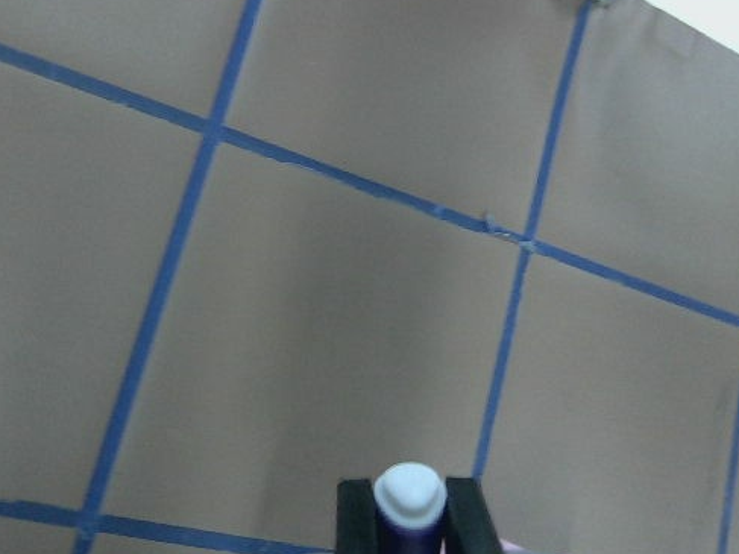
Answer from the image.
What's farther from the viewpoint: the point at (355, 46) or the point at (697, 245)?
The point at (697, 245)

Seen from the camera, which is farther off, the point at (700, 176) or the point at (82, 231)?
The point at (700, 176)

whats closer to the camera the point at (246, 61) or the point at (2, 456)
The point at (2, 456)

Camera distance of the point at (178, 487) (cm)? Round it.
41cm

Distance between the point at (700, 176) and the point at (178, 487) please
Measure in cm. Round it.
49cm

